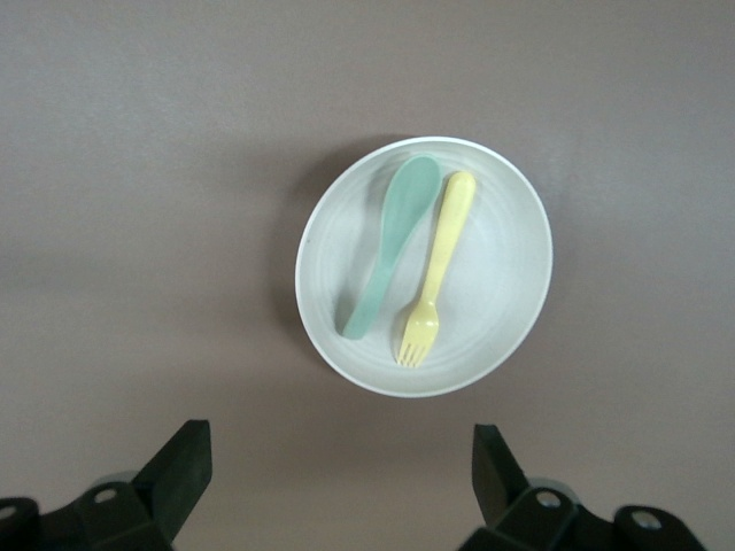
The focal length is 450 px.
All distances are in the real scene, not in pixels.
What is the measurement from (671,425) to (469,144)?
14.91 inches

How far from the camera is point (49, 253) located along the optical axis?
292mm

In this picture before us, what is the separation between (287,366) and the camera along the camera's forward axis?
0.35 meters

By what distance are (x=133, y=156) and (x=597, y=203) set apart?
354mm

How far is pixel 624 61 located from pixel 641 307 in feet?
0.70

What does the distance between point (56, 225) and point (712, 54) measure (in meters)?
0.50

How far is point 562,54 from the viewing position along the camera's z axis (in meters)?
0.33

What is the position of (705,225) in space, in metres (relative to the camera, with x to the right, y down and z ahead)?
(0.303, -0.050, 0.400)

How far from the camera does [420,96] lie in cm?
31.8

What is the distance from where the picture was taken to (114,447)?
337 millimetres

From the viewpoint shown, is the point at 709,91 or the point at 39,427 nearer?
the point at 39,427

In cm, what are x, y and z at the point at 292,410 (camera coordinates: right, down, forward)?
(-6.4, 10.6, 36.2)

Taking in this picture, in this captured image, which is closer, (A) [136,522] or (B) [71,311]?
(A) [136,522]

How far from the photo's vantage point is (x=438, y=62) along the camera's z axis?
31.3 centimetres

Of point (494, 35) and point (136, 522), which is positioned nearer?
point (136, 522)

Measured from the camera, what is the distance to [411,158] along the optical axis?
1.002 ft

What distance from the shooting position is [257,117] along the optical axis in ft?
0.98
